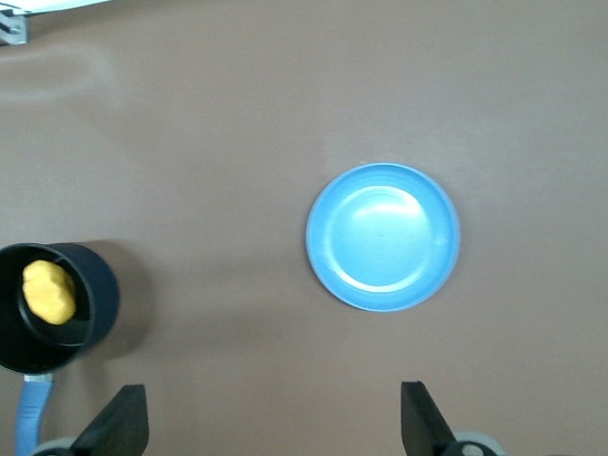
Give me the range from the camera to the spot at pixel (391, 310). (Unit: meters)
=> The spot at pixel (391, 310) sits about 0.575 m away.
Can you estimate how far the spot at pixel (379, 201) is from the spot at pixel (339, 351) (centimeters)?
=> Estimated: 21.5 cm.
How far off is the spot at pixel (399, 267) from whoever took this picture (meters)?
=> 0.582 m.
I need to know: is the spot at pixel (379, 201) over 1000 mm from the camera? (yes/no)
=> No
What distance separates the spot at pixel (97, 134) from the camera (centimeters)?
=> Looks like 60.9 cm.
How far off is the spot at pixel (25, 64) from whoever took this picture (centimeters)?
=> It's 61.3 cm away.
